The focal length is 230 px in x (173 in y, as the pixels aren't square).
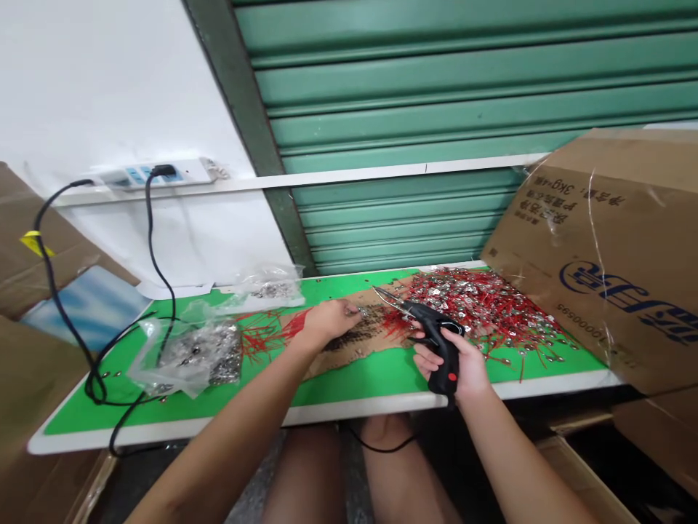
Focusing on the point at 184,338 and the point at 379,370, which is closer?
the point at 379,370

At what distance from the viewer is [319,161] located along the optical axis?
448 mm

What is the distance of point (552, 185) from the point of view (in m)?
0.431

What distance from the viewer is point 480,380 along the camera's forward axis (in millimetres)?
329

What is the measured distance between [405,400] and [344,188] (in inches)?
20.76

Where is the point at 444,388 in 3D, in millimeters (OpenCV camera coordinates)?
(131, 232, 312)

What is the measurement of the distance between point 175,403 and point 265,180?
1.789ft

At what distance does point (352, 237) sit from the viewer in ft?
2.009

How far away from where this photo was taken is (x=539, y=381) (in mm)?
363

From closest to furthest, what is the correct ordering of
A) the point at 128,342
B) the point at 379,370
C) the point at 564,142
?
the point at 379,370 < the point at 564,142 < the point at 128,342

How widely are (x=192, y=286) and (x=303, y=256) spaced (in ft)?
1.183

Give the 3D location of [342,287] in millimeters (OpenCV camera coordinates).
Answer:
(-19, 91, 607)

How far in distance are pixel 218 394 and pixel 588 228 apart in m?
0.720

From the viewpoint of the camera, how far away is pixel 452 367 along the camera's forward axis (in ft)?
1.100

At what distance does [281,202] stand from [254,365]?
43.7 centimetres

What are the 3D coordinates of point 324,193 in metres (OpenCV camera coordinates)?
(-0.055, -0.200, 0.499)

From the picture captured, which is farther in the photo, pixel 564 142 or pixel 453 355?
pixel 564 142

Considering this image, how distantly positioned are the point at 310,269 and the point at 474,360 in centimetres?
46.2

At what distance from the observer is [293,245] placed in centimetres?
58.2

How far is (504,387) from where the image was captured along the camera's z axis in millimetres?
359

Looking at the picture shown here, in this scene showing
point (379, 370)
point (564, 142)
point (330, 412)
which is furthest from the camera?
point (564, 142)

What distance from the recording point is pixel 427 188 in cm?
51.4

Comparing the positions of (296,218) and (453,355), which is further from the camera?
(296,218)
